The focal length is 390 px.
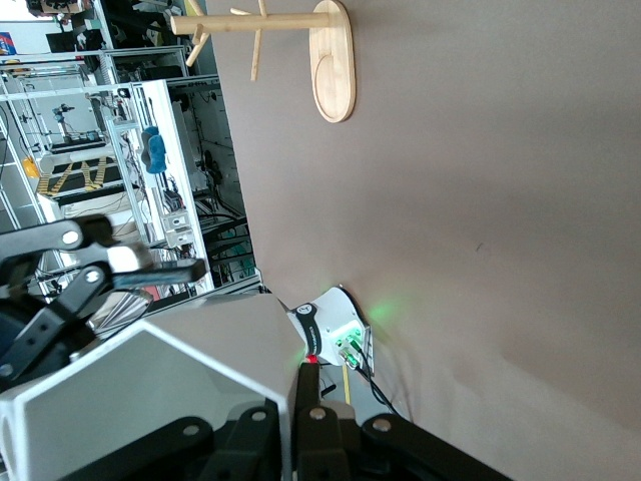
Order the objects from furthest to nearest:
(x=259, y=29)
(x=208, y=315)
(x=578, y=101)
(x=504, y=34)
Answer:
(x=259, y=29) → (x=504, y=34) → (x=578, y=101) → (x=208, y=315)

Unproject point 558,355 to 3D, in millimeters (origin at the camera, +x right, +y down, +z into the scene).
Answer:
(327, 157, 533)

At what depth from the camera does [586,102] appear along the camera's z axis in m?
0.412

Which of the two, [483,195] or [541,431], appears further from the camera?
[541,431]

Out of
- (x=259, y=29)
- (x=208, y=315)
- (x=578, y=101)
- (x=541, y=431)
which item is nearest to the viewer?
(x=208, y=315)

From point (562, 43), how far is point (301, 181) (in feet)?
2.367

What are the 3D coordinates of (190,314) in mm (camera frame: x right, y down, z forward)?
(-51, 28, 150)

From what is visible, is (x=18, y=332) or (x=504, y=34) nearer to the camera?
(x=18, y=332)

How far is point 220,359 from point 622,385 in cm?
54.4

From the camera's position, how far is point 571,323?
50.3 cm

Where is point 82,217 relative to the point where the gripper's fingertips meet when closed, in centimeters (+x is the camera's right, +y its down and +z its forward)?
(-13.0, -7.4, 6.1)

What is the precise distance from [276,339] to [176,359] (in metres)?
0.051

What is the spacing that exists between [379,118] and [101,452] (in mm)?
667

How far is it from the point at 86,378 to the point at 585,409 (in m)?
0.614

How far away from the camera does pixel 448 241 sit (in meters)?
0.652

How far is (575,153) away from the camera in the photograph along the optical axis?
43.7 cm

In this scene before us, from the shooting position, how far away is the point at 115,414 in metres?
0.149

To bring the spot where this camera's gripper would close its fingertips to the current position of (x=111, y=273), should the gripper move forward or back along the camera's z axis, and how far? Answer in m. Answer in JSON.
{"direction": "forward", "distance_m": 0.057}

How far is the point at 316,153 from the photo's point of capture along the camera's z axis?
944 millimetres

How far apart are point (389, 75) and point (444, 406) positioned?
65.7 centimetres

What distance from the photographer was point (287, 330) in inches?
6.89

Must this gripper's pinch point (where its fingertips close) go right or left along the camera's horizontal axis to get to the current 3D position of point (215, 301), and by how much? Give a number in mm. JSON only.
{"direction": "left", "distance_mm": 38}

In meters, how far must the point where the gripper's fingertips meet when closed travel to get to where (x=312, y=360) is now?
0.838

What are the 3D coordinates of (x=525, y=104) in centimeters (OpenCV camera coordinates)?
(24.7, -16.8, 46.9)

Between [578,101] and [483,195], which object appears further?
[483,195]

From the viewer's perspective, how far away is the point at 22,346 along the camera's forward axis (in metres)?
0.215

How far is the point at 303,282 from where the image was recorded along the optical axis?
4.156 ft
